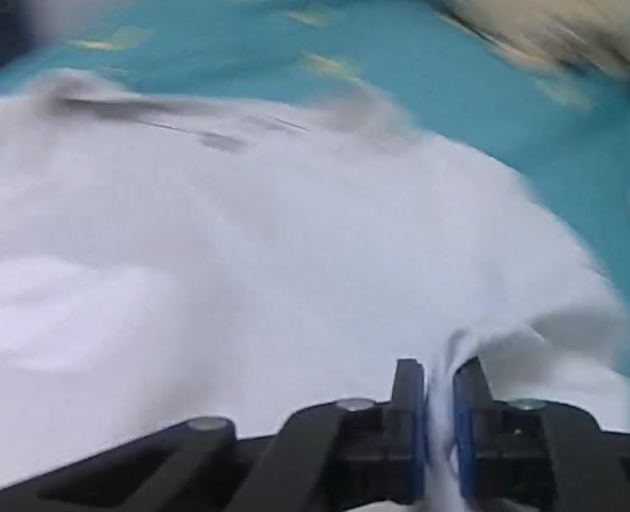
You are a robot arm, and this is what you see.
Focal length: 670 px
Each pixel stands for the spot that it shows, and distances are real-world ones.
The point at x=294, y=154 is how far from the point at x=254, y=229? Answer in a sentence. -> Measured in 3D, the distance from the point at x=254, y=229 to the point at x=294, y=154 is 9.3 centimetres.
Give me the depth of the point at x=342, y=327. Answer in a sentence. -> From the viewpoint of this photo, the point at x=342, y=327 is 22.9 centimetres away.
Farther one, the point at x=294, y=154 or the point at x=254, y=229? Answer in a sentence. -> For the point at x=294, y=154 versus the point at x=254, y=229, the deeper object is the point at x=294, y=154.
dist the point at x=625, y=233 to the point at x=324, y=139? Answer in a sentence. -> The point at x=625, y=233 and the point at x=324, y=139 are 18.7 centimetres apart.
